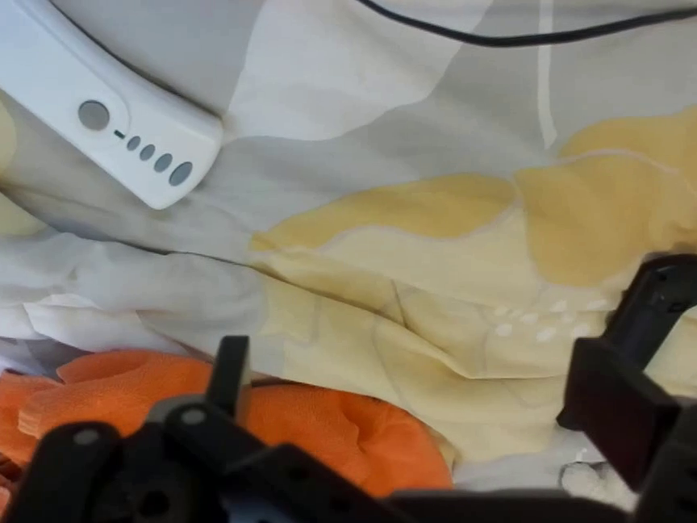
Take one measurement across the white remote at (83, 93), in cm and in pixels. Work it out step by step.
Physical size ≈ 4.7 cm
Edge pixels: (57, 131), (111, 55)
Size in the image = sqrt((111 - 57)^2 + (131 - 55)^2) = 93 px
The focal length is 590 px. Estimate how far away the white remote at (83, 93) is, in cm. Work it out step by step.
Depth = focal length * physical size / size in the image = 590 * 4.7 / 93 = 29.8 cm
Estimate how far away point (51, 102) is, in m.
0.29
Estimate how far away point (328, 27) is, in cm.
27.8
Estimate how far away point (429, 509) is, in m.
0.09
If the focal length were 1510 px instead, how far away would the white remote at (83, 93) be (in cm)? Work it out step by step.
Depth = focal length * physical size / size in the image = 1510 * 4.7 / 93 = 76.3 cm
